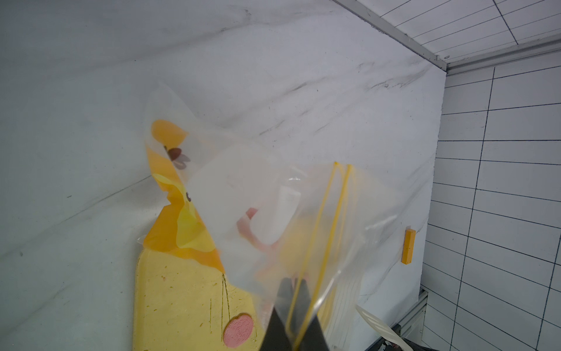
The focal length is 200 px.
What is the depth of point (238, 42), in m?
0.240
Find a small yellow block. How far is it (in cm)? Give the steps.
Pixel: (410, 233)
Edges: (406, 264), (411, 229)
Apparent size = sqrt((411 - 406)^2 + (264 - 229)^2) = 35 px
Real size ≈ 9.6 cm
Depth = focal length * real size / apparent size = 200 * 9.6 / 35 = 54.9 cm
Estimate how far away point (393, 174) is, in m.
0.487
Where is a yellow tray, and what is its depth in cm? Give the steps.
Pixel: (188, 301)
Edges: (134, 300), (251, 300)
Apparent size = 251 - 134 = 117 px
Real size ≈ 14.5 cm
Depth = focal length * real size / apparent size = 200 * 14.5 / 117 = 24.8 cm
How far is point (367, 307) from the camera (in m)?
0.498
